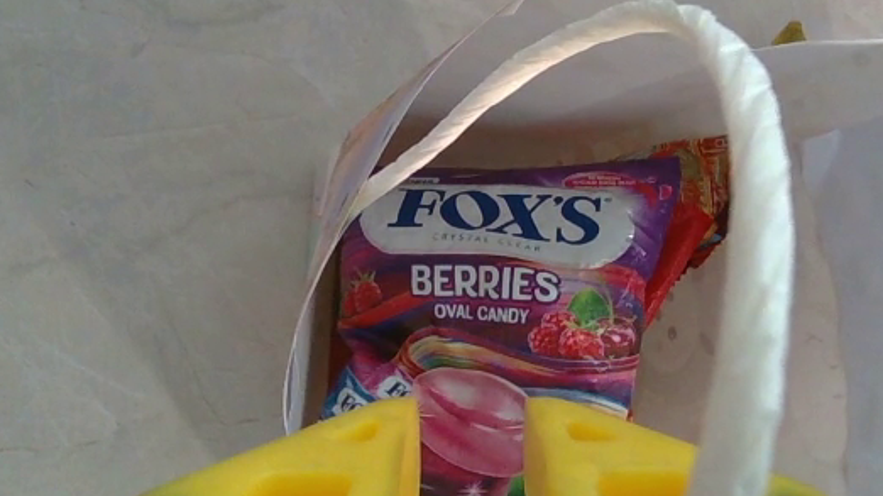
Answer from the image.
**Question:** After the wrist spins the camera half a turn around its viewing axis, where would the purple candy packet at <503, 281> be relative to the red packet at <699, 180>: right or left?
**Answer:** right

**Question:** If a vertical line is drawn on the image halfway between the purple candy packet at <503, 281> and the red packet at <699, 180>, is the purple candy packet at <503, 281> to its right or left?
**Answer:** left

